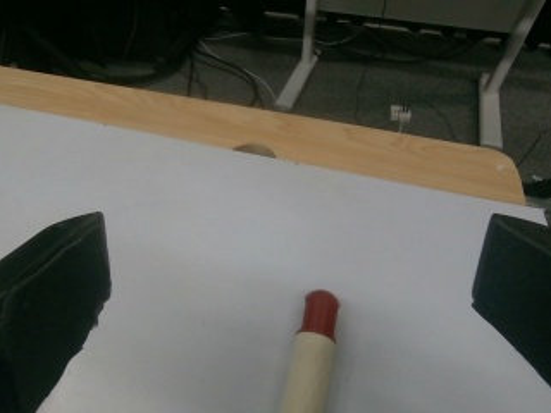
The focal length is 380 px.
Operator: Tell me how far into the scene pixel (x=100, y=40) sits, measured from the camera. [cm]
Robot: 140.7 cm
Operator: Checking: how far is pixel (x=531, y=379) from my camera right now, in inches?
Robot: 8.7 in
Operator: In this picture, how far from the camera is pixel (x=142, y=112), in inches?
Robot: 16.6 in
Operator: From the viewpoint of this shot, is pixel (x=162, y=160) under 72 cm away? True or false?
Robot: True
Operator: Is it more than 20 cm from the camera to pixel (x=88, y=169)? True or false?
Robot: True
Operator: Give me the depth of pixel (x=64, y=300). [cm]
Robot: 6.7 cm
